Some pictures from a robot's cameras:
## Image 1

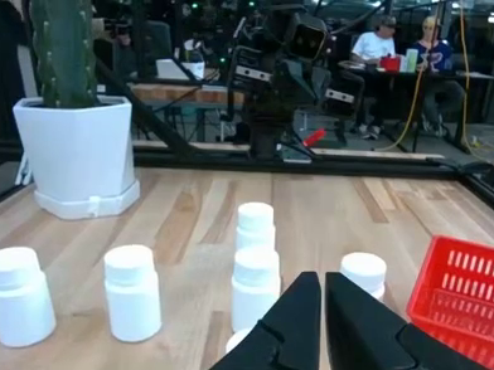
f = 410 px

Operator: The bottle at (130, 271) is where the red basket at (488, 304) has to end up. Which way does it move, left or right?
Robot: left
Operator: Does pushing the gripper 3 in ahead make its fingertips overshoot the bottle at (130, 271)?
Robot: no
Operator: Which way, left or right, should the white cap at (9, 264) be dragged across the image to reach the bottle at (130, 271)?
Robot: right
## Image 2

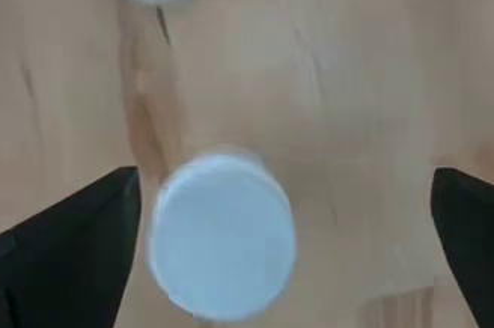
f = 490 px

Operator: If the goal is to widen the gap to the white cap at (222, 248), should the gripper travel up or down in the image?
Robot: up
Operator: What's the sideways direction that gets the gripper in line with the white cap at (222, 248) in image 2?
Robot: left
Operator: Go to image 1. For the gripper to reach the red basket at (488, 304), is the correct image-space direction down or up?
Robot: down
